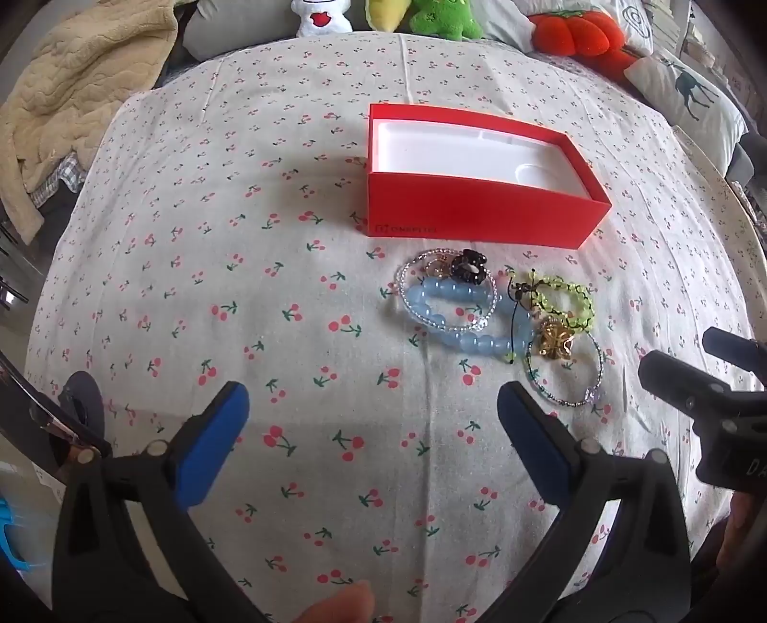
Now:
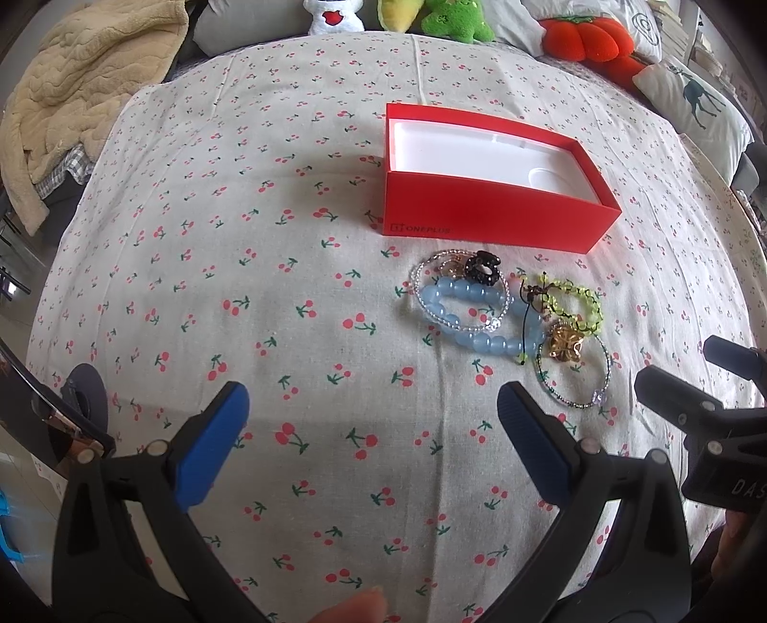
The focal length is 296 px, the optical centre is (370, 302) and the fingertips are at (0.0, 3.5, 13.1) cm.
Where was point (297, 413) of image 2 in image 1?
[286, 416]
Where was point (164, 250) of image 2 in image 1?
[155, 257]
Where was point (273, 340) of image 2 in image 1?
[261, 344]
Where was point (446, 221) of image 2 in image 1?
[431, 220]
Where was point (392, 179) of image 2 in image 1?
[375, 180]
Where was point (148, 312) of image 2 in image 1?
[141, 318]
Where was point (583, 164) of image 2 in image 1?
[572, 158]
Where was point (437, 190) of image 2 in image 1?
[422, 189]
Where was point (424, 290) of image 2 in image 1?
[409, 290]
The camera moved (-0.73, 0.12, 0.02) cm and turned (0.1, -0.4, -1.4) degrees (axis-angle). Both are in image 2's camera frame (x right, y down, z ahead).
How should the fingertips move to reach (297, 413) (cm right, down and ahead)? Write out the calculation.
In image 1: (286, 416)
Lens distortion: too large to triangulate
Estimated depth: about 14.4 cm
Right of the camera: about -3.8 cm
Down from the camera: about 5.8 cm
Offset = (right, down, depth) - fingertips = (-3.8, 5.8, 14.4) - (0.0, 3.5, 13.1) = (-3.8, 2.3, 1.3) cm
Between the fingers? no
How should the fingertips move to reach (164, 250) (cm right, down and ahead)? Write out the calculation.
In image 1: (155, 257)
Lens distortion: too large to triangulate
Estimated depth: about 20.0 cm
Right of the camera: about -17.1 cm
Down from the camera: about -4.3 cm
Offset = (right, down, depth) - fingertips = (-17.1, -4.3, 20.0) - (0.0, 3.5, 13.1) = (-17.1, -7.8, 6.9) cm
Between the fingers? no
